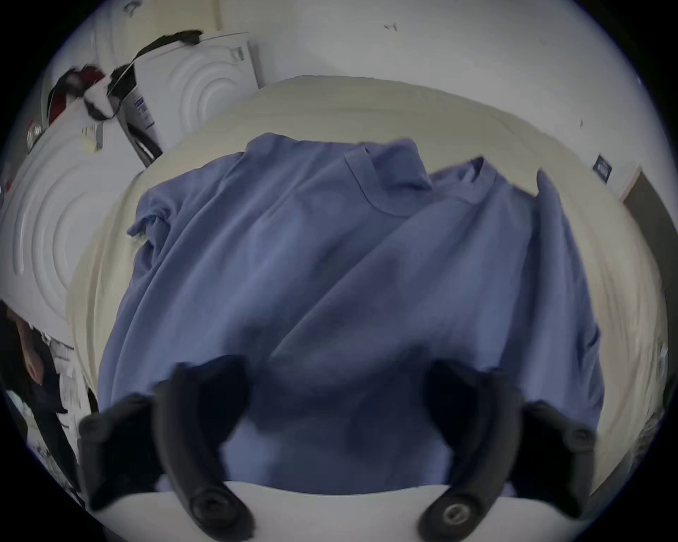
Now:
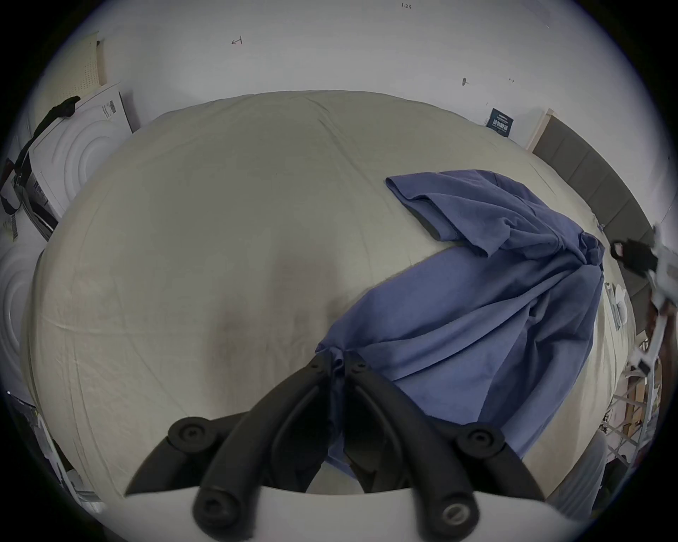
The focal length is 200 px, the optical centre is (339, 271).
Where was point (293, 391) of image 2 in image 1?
on the gripper
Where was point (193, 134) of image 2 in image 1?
[409, 104]
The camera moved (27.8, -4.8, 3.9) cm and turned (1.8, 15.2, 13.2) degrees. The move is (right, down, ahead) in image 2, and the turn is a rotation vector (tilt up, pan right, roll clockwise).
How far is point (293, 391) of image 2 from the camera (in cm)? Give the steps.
Match in image 1: it moves with the camera, so can't triangulate
Depth by eye ≈ 6.9 cm
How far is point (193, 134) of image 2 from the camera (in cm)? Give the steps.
Match in image 1: (409, 104)
Lens distortion: too large to triangulate
Depth by eye ≈ 27.2 cm
